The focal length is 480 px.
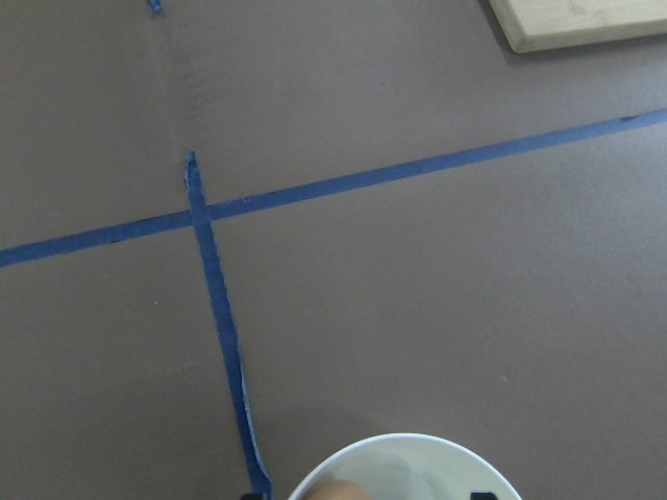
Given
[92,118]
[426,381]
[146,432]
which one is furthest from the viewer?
[92,118]

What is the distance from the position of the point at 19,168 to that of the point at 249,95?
139 mm

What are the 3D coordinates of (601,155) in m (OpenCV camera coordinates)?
(0.181, -0.066, 0.328)

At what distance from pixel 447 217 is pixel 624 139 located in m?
0.148

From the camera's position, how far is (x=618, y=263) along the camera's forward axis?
0.994 feet

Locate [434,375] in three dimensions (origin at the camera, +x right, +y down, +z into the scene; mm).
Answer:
(55, 67, 266)

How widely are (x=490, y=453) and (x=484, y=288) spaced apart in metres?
0.091

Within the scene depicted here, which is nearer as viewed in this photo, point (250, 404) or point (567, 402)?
point (250, 404)

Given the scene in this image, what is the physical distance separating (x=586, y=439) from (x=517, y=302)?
0.268 ft

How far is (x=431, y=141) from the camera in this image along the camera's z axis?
1.028 feet

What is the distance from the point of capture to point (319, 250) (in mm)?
280

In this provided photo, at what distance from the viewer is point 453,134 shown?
31.7 cm

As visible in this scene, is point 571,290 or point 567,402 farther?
point 571,290

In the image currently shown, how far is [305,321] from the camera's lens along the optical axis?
26.6 centimetres

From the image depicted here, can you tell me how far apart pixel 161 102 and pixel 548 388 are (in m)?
0.283

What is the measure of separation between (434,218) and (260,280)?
112 mm

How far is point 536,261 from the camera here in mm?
296

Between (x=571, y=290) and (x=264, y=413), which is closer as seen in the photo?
(x=264, y=413)

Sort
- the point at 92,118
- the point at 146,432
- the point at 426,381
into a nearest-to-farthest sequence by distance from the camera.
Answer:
the point at 146,432 < the point at 426,381 < the point at 92,118

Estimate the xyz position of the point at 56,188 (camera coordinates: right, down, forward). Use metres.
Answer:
(-0.155, -0.036, 0.271)

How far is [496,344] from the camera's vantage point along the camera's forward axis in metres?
0.276

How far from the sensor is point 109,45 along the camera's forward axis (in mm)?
305

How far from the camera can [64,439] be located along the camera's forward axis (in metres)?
0.232
